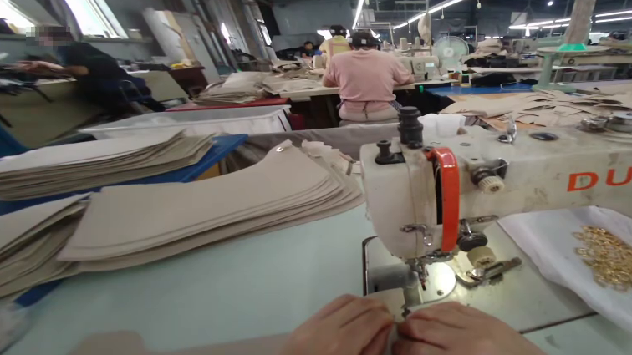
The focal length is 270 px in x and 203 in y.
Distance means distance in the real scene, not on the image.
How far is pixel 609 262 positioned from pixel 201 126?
56.89 inches

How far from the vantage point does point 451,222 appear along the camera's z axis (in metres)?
0.147

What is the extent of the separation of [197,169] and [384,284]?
0.555 m

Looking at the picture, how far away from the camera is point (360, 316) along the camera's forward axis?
0.236m

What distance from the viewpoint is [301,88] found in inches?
73.64

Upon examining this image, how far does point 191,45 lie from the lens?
18.525ft

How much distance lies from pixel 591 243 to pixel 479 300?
182mm

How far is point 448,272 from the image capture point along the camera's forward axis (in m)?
0.295

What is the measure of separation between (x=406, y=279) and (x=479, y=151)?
22.9 centimetres

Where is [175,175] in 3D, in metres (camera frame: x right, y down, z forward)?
(-0.264, -0.011, 0.725)

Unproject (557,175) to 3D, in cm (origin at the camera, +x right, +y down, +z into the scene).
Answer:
(16.6, 0.2, 14.7)

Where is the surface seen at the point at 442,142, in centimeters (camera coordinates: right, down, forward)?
(9.4, -3.6, 19.3)

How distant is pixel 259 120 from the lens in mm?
1351

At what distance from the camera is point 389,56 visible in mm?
1461

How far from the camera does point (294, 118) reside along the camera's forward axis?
67.55 inches

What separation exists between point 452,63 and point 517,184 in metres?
2.411

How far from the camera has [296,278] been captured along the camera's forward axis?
1.202 ft
